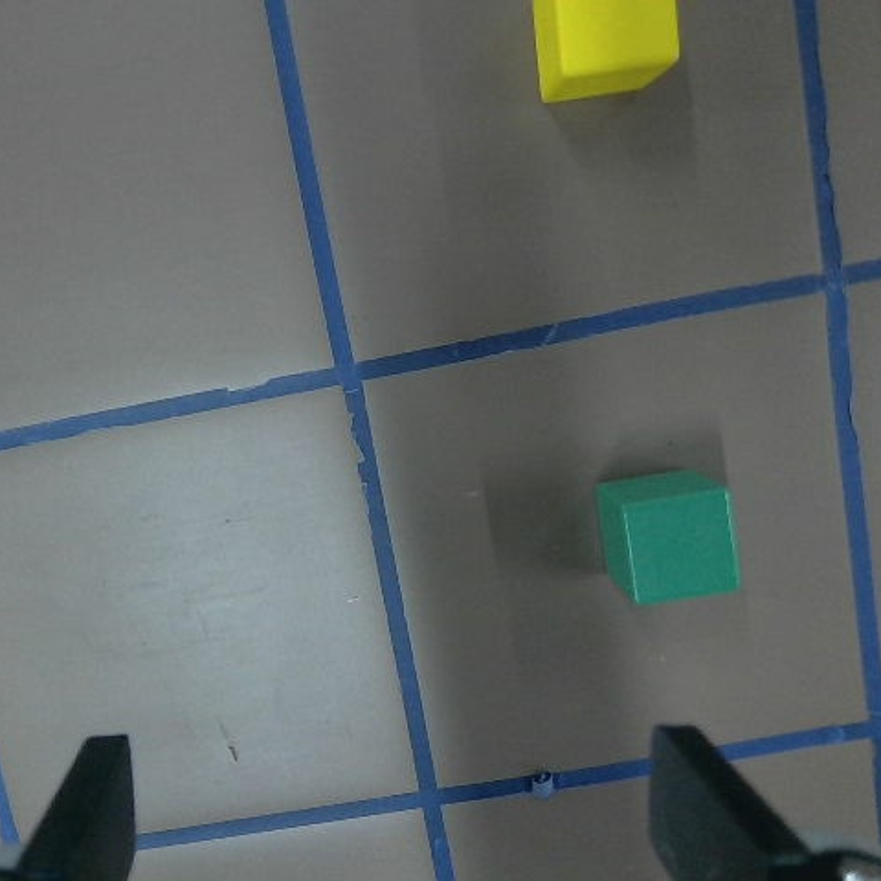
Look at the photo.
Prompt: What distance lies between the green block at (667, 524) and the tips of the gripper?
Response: ~10.7 in.

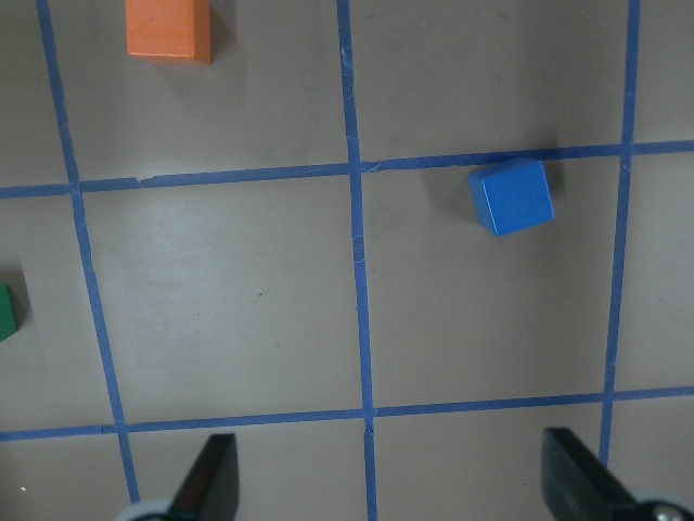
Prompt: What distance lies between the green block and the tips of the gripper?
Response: ~17.3 in.

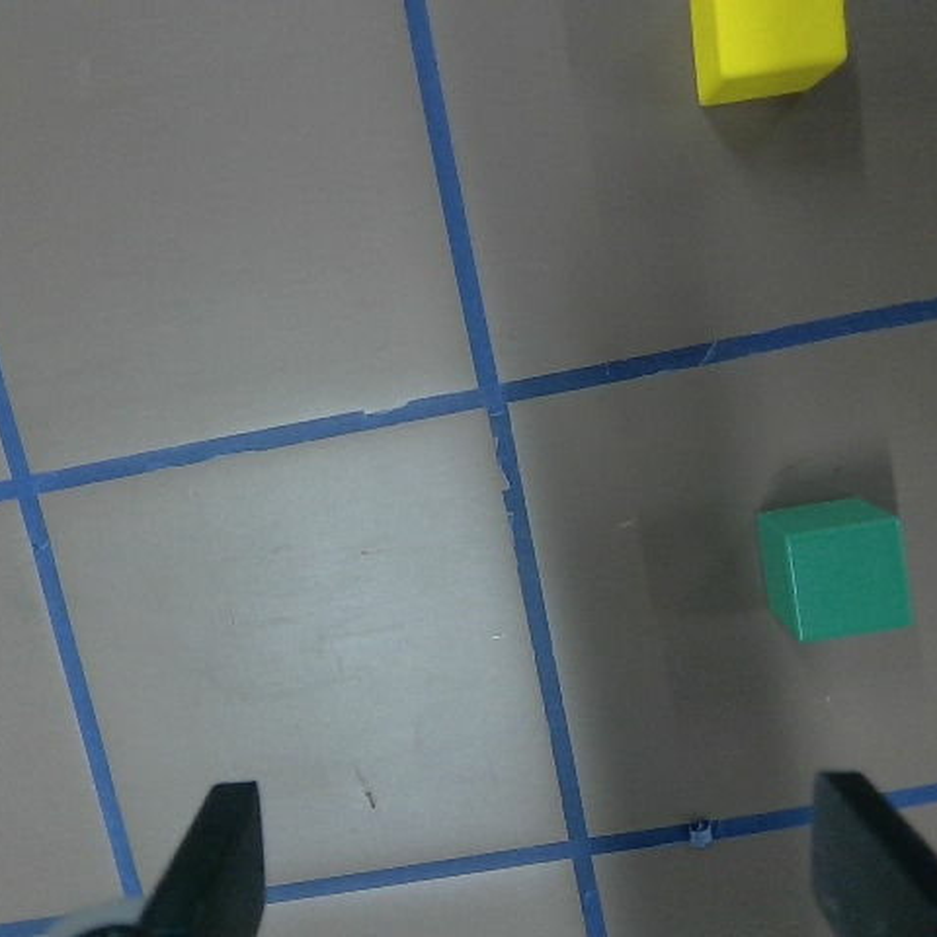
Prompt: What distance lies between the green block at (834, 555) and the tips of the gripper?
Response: ~10.7 in.

